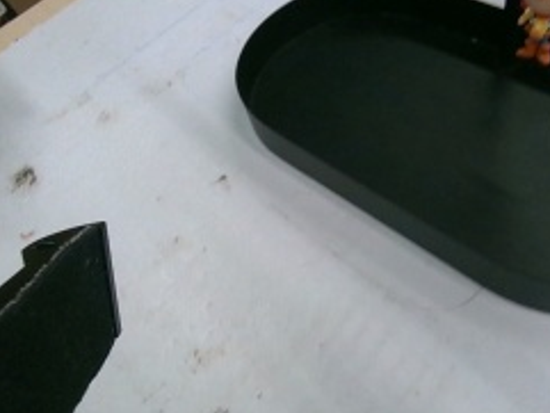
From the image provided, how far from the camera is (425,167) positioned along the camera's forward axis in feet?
0.939

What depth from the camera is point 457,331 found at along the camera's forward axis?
0.753ft

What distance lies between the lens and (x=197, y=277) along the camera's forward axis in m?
0.282

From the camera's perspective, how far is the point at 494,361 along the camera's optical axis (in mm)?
218

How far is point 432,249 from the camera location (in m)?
0.249

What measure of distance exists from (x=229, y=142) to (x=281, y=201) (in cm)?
6.6

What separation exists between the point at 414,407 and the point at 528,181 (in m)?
0.137

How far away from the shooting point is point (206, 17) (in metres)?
0.430

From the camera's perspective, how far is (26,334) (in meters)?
0.067

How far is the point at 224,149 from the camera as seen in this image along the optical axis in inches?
13.15

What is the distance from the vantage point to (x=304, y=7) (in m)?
0.363

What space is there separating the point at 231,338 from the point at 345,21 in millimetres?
249

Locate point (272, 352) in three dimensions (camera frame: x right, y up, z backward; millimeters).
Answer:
(-1, -73, -246)

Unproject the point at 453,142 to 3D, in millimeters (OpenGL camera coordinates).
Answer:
(106, 38, -291)

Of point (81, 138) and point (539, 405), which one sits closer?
point (539, 405)

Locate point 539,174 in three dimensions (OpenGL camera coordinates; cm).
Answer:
(14.5, 1.7, -26.5)

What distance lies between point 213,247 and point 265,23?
16.7 cm

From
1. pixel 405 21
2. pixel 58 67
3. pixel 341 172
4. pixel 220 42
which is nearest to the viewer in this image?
pixel 341 172

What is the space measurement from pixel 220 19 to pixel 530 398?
0.359 metres

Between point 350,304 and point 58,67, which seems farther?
point 58,67

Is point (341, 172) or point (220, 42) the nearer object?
point (341, 172)

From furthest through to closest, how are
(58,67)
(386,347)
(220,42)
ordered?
1. (58,67)
2. (220,42)
3. (386,347)

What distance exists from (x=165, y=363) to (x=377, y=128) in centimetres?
18.6
